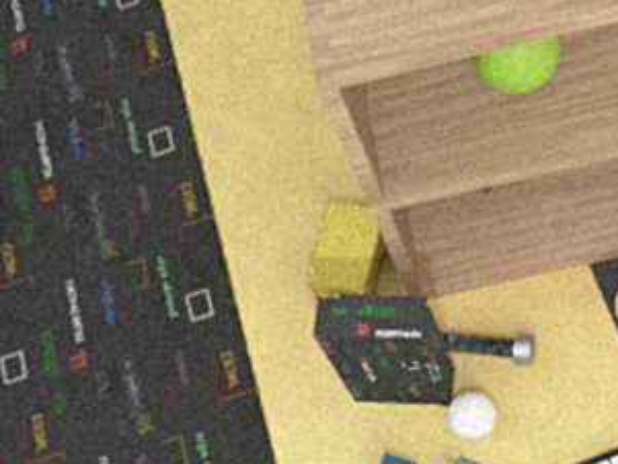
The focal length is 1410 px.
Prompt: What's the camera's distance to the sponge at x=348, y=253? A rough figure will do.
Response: 1.3m.

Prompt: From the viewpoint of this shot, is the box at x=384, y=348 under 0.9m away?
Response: No.

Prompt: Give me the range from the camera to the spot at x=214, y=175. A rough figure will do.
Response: 1.5m.

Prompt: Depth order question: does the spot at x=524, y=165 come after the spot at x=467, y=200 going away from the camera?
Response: No.

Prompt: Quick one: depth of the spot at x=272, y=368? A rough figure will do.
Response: 1.3m.

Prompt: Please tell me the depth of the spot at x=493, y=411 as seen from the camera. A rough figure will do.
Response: 1.2m.

